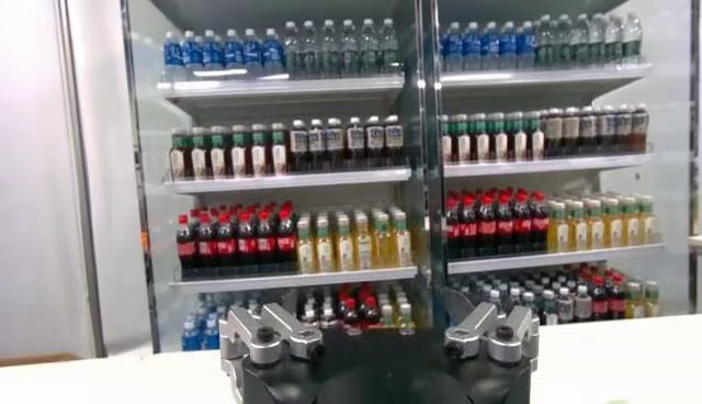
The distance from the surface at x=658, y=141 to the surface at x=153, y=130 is 1.90 m.
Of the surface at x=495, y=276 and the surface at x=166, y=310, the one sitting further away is the surface at x=495, y=276.
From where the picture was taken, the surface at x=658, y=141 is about 1.41 m away.
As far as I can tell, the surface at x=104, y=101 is 1.85 m from the camera.
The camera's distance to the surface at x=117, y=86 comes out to 1.86 m.
